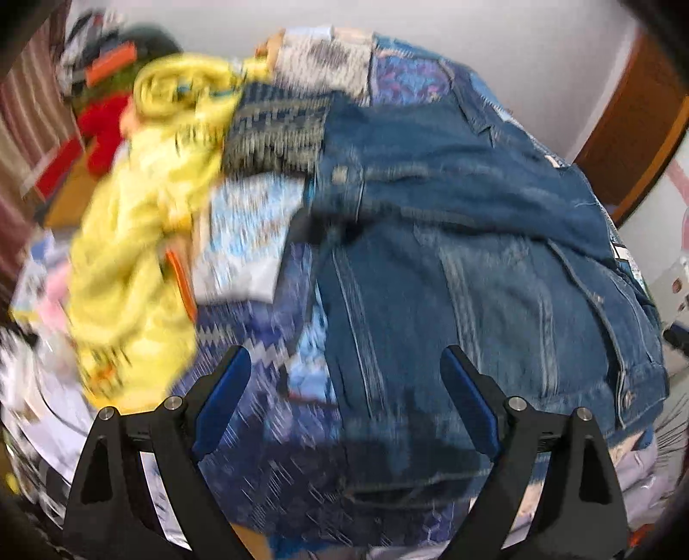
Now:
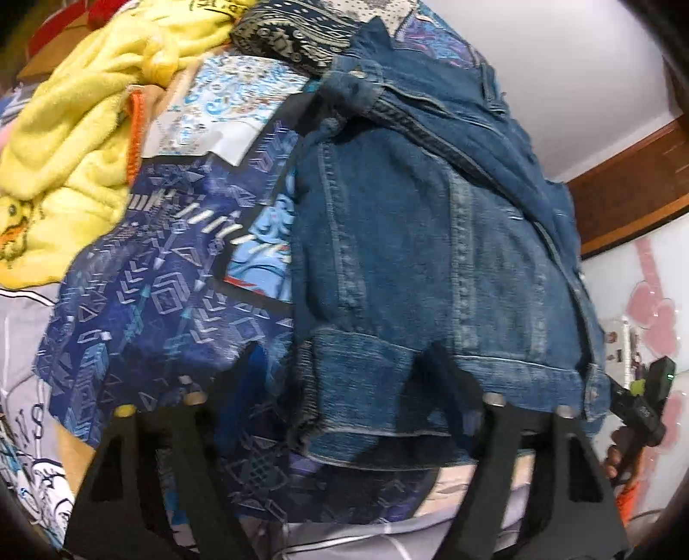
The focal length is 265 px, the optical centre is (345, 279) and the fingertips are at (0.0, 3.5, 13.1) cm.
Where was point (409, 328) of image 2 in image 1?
[425, 401]
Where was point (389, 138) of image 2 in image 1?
[384, 230]
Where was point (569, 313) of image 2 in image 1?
[590, 327]
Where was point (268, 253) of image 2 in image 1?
[313, 371]
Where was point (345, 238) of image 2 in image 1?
[364, 340]
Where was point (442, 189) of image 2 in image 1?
[438, 268]
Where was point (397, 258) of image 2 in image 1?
[409, 345]
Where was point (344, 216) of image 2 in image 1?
[361, 321]
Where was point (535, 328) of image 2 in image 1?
[544, 368]
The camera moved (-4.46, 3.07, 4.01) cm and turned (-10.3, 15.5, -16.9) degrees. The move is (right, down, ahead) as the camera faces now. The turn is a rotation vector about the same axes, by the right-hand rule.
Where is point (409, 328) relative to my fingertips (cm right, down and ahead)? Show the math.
Same point in image 1: (425, 401)
Lens distortion: large, but it has little effect on this depth
Without the rotation = (425, 401) rotated by (10.3, -15.5, 16.9) degrees = (321, 351)
Parallax in x = 321 - 409 = -88 px
Pixels from centre = 321 - 345 = -24 px
Depth = (focal length * move right - pixels from centre * move ahead) / parallax = (265 * (-4.46) - (-24) * 4.01) / (-88) = (-1181.9 - (-96.24)) / (-88) = -1085.66 / (-88) = 12.3 cm
Right of the camera = (x - centre x) * depth / focal length = (409 - 345) * 12.3 / 265 = 3.0 cm
Down from the camera = (y - centre y) * depth / focal length = (328 - 279) * 12.3 / 265 = 2.3 cm
From the fingertips = (right, down, depth) - fingertips = (3.0, 2.3, 12.3) - (0.0, 3.5, 13.1) = (3.0, -1.2, -0.8) cm
Would closing now pinch that exact spot? maybe
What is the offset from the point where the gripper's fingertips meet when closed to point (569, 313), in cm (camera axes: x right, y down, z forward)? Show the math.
Same point in image 1: (590, 327)
Lens distortion: large, but it has little effect on this depth
Without the rotation = (590, 327) rotated by (10.3, -15.5, 16.9) degrees = (465, 322)
Parallax in x = 465 - 569 = -104 px
Pixels from centre = 465 - 345 = 120 px
Depth = (focal length * move right - pixels from centre * move ahead) / parallax = (265 * (-4.46) - 120 * 4.01) / (-104) = (-1181.9 - 481.2) / (-104) = -1663.1 / (-104) = 16.0 cm
Right of the camera: about 18.6 cm
Down from the camera: about 2.8 cm
From the fingertips = (right, down, depth) - fingertips = (18.6, 2.8, 16.0) - (0.0, 3.5, 13.1) = (18.6, -0.7, 2.9) cm
Would closing now pinch that exact spot? no
